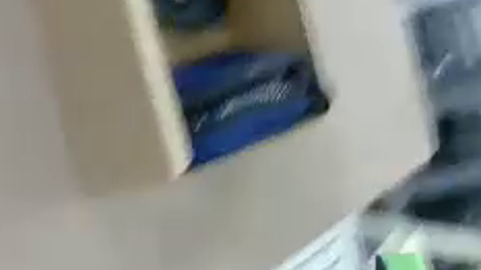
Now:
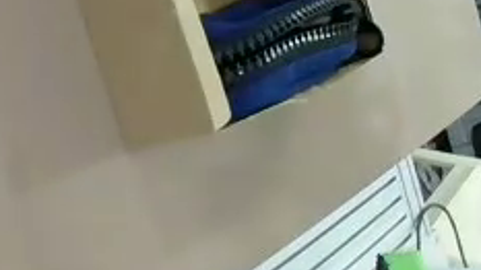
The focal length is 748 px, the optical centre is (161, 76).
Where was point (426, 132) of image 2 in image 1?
[371, 189]
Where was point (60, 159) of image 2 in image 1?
[20, 198]
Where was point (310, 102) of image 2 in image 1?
[260, 159]
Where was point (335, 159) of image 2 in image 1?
[281, 217]
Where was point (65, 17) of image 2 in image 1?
[31, 59]
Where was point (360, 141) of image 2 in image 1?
[305, 201]
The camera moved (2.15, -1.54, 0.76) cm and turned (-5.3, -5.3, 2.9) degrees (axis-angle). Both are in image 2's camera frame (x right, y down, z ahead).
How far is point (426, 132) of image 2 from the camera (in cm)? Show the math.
Same point in image 1: (371, 189)
Lens distortion: too large to triangulate
Depth ≈ 82.1 cm
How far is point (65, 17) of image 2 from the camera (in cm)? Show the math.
Same point in image 1: (31, 59)
Lens distortion: small
Without the rotation = (31, 59) rotated by (5.3, 5.3, -2.9) degrees = (98, -5)
Disparity in x = 98 − 65 = 33 px
Pixels from centre = 98 − 161 = -63 px
Depth = (focal length × move right − pixels from centre × move ahead) / disparity = (748 × 2.15 − (-63) × 0.76) / 33 = (1608.2 − (-47.88)) / 33 = 1656.08 / 33 = 50.2 cm
